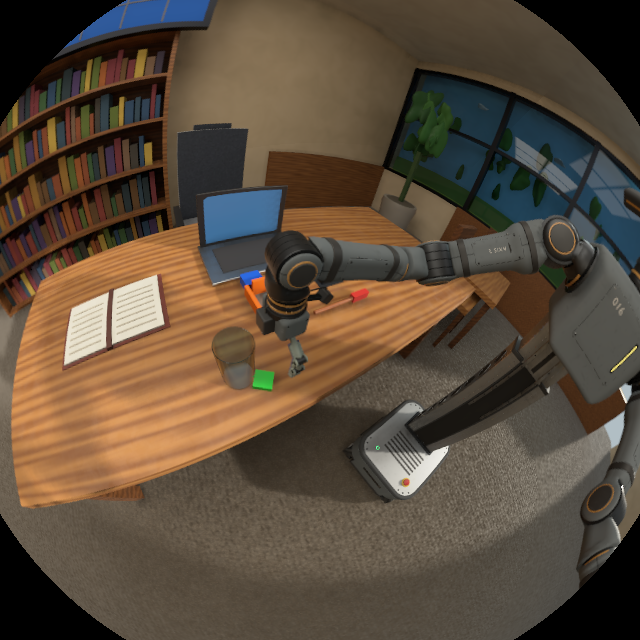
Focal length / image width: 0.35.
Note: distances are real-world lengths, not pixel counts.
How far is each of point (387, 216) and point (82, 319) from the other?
10.682 ft

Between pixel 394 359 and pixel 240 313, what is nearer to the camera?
pixel 240 313

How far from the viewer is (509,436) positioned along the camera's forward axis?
1271 mm

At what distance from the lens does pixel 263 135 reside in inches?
78.69

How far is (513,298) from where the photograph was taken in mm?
2326

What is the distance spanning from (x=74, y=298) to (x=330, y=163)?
335.2cm

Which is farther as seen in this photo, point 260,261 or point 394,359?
point 394,359

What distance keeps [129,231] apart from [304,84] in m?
2.595

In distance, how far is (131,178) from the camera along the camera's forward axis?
126.8cm

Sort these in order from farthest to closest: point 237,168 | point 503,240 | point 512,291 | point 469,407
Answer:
point 512,291, point 237,168, point 469,407, point 503,240

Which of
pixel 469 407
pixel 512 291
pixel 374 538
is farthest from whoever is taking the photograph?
pixel 512 291

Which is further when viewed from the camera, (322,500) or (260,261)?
(322,500)

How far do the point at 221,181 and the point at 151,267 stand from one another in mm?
1014

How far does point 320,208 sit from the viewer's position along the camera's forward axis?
127.4 centimetres

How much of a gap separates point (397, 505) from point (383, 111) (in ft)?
15.174

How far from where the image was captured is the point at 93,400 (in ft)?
1.069

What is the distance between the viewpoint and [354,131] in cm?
252.4

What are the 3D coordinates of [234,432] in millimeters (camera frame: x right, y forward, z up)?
(-177, 404, -233)

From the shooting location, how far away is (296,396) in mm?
492

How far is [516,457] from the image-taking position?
1135 millimetres

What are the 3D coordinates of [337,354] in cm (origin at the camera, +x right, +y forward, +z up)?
(4.7, 59.5, -9.2)

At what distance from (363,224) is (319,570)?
1.916 meters

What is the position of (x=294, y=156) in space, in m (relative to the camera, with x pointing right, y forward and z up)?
(-0.333, 2.394, 2.133)
